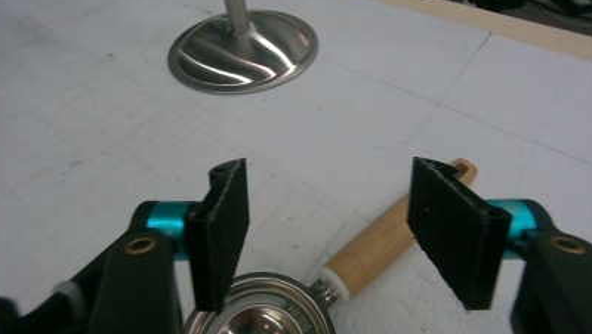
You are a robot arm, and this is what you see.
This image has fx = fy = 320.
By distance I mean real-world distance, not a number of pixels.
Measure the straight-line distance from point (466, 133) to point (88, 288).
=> 24.1 centimetres
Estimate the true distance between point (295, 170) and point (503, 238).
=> 15.8 centimetres
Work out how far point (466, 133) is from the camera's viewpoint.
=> 23.2 centimetres
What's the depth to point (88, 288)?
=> 6.3 centimetres
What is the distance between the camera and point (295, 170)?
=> 21.9 centimetres
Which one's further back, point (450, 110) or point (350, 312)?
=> Point (450, 110)
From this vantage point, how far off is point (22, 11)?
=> 39.9 centimetres
